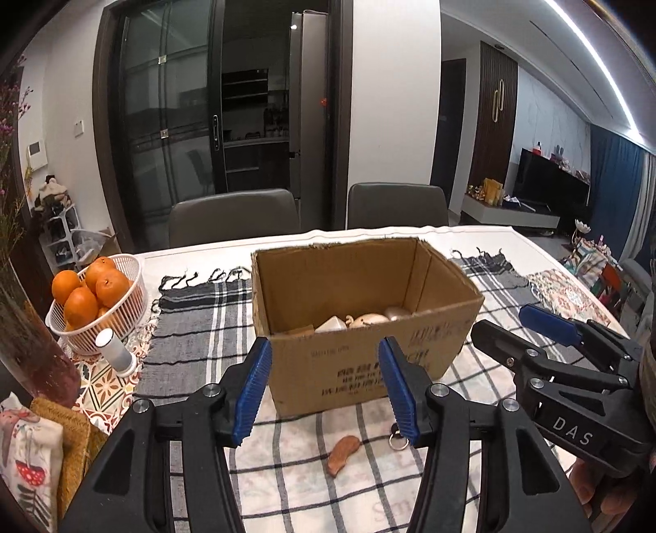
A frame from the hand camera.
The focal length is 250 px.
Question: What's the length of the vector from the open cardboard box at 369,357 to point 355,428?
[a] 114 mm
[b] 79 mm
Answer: a

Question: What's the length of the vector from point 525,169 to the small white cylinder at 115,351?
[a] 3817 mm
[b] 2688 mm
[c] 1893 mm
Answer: a

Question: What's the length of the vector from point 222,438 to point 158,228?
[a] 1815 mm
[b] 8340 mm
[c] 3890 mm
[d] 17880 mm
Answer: a

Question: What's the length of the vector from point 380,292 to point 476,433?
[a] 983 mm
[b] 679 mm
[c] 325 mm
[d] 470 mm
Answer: c

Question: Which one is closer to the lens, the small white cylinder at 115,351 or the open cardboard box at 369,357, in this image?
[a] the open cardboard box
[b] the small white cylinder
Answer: a

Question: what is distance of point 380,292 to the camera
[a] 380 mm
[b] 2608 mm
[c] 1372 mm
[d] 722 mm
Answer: a

